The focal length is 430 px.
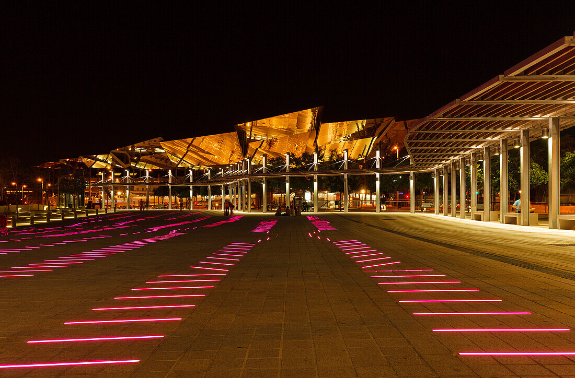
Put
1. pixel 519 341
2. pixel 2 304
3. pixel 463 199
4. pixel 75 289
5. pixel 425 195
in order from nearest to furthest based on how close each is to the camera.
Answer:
pixel 519 341 < pixel 2 304 < pixel 75 289 < pixel 463 199 < pixel 425 195

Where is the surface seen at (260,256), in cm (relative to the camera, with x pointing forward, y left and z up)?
(1143, 72, -178)

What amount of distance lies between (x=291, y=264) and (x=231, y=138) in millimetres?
59226

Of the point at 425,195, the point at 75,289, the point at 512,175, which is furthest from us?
the point at 425,195

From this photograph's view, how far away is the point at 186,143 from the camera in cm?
7275

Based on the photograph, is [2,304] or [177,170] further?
[177,170]

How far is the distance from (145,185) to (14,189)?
63.7 ft

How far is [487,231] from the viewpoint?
1955 cm

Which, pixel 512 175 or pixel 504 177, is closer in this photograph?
pixel 504 177

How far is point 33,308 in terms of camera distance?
592 centimetres

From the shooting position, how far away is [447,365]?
145 inches

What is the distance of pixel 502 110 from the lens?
17.9m

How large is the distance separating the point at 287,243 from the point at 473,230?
9897 mm

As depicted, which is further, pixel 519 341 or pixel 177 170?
pixel 177 170

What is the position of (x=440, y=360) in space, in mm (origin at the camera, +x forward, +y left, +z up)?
(3789, -1338, -1498)

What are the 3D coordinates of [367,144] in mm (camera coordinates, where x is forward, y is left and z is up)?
(66500, -12201, 6841)

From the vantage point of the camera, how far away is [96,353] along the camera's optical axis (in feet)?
13.3

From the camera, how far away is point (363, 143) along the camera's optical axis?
66438mm

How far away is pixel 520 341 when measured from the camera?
427cm

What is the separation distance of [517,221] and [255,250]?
53.7 ft

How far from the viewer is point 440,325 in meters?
4.92

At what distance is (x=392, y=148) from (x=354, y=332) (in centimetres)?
6592

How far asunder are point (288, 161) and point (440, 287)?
141ft
